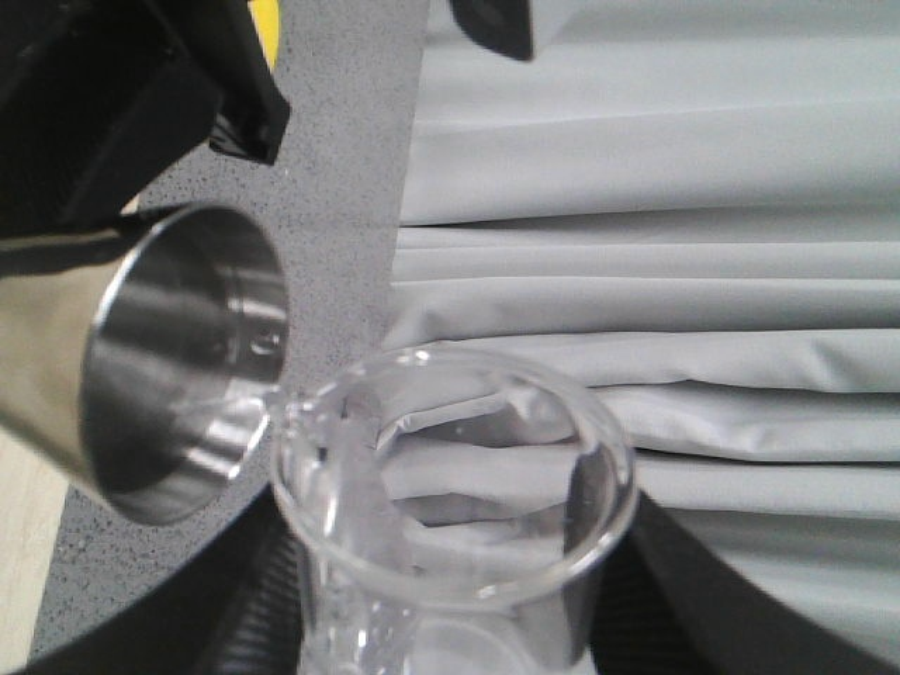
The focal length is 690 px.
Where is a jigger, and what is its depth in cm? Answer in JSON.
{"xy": [145, 322], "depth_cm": 10.1}
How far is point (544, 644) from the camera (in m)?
0.096
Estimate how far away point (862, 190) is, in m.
0.556
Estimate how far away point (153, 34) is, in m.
0.120
